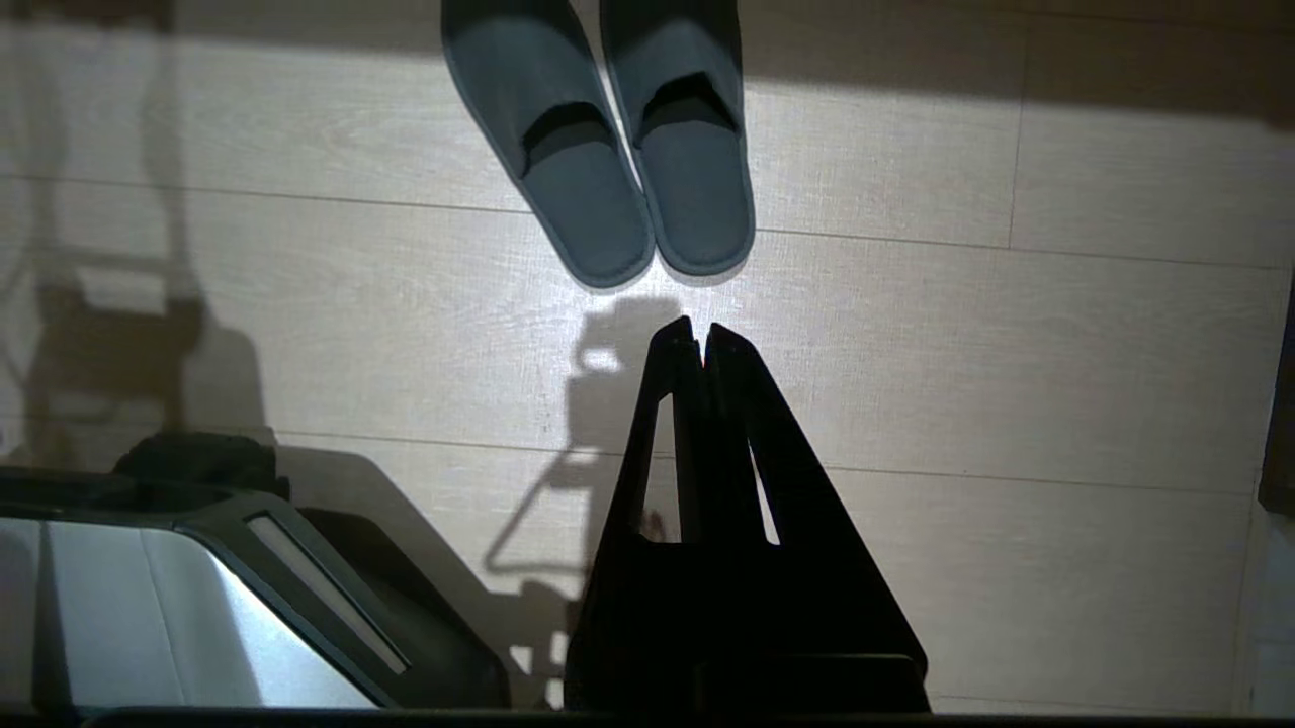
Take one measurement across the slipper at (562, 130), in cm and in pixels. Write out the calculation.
True size ≈ 9.7 cm
Endpoints: (497, 155), (609, 113)
Size in the image = √((609 - 497)² + (155 - 113)²) = 120 px
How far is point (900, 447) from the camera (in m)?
0.56
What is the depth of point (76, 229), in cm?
53.3
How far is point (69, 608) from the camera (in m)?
0.31
